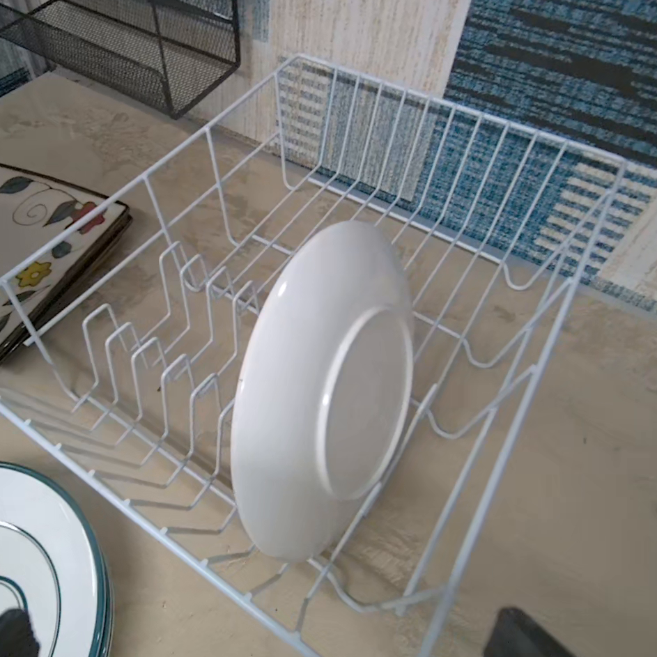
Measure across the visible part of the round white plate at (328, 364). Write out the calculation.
Actual size ≈ 17.9 cm
Opposite edges: (295, 560), (351, 222)
Size in pixels = √((351 − 295)² + (560 − 222)²) = 343 px
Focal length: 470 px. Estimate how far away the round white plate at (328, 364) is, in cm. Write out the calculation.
Depth = focal length × actual size / size in pixels = 470 × 17.9 / 343 = 24.5 cm
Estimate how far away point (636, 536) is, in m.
0.344
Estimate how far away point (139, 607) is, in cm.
32.0
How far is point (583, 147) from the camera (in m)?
0.401
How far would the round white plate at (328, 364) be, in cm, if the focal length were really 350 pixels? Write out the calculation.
Depth = focal length × actual size / size in pixels = 350 × 17.9 / 343 = 18.3 cm
